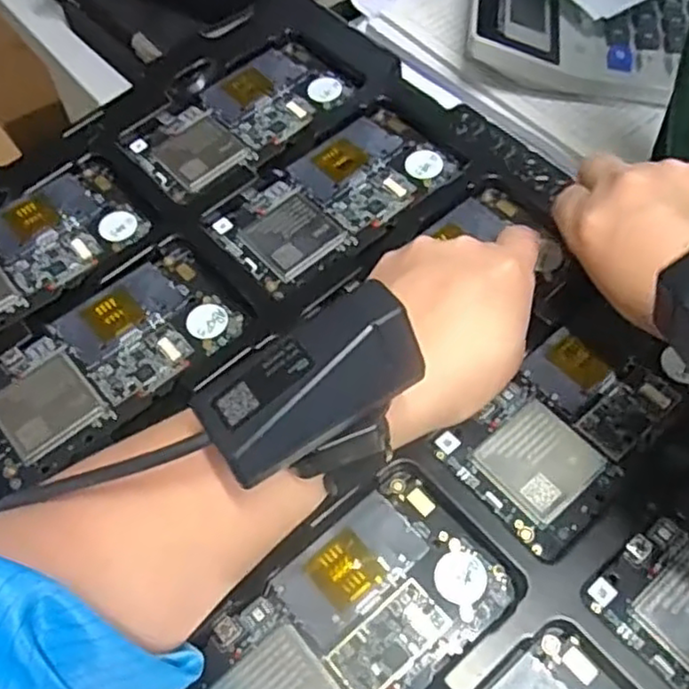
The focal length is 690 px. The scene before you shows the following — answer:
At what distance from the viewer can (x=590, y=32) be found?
42.9 cm

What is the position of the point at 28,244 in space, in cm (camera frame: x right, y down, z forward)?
(-16.6, -5.2, 36.4)

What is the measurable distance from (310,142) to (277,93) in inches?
1.86

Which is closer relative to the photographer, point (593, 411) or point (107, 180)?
point (593, 411)

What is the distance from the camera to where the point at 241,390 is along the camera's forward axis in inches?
8.17

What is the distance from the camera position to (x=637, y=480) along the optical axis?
11.05 inches

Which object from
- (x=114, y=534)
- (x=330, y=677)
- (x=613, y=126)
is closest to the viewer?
(x=114, y=534)

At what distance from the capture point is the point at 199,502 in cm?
22.5

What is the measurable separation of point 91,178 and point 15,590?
264mm

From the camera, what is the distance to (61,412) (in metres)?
0.309

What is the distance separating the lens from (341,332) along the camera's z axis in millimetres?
206

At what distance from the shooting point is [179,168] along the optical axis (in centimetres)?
38.5

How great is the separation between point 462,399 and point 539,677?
0.104 metres

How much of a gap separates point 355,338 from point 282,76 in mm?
267

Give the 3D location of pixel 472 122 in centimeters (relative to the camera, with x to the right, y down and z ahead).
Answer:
(6.9, -12.0, 37.7)

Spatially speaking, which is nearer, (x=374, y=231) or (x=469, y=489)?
(x=469, y=489)

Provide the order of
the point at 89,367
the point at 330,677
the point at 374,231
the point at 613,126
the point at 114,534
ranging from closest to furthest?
the point at 114,534, the point at 330,677, the point at 89,367, the point at 374,231, the point at 613,126

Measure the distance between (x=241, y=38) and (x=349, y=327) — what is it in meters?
0.296

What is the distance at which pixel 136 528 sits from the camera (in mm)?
219

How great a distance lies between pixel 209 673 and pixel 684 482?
203mm

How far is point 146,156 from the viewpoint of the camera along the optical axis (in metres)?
0.395

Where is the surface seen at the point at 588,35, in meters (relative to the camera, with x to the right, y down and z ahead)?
(0.148, -0.188, 0.427)

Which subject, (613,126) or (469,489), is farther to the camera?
(613,126)
